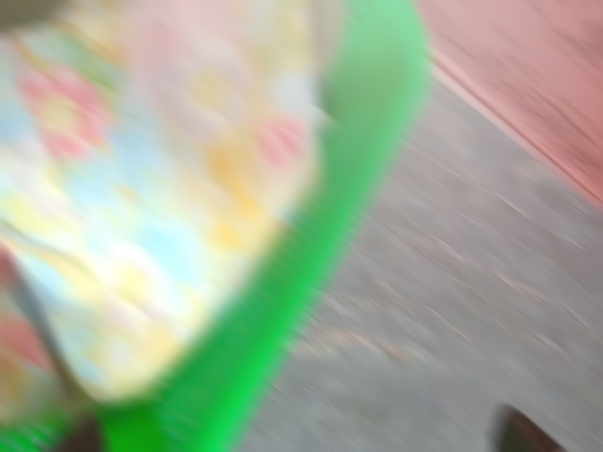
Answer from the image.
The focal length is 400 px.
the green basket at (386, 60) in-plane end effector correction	Right by 6.8 cm / up by 4.7 cm.
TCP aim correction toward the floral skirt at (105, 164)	Left by 10.1 cm / up by 1.2 cm.
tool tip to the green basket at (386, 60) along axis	24.7 cm.
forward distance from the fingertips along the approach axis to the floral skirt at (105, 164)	14.0 cm.
